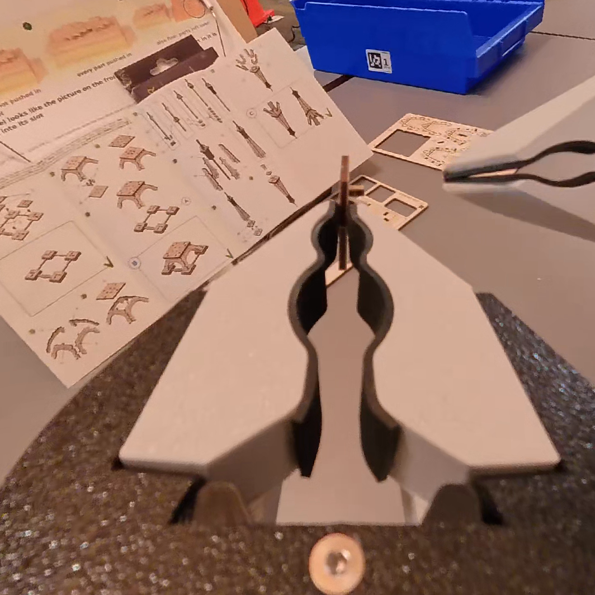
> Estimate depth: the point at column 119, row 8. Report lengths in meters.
It's roughly 0.417m from the lens.
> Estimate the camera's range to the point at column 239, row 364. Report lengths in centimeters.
I'd estimate 8.2cm.
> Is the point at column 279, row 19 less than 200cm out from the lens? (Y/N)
N.
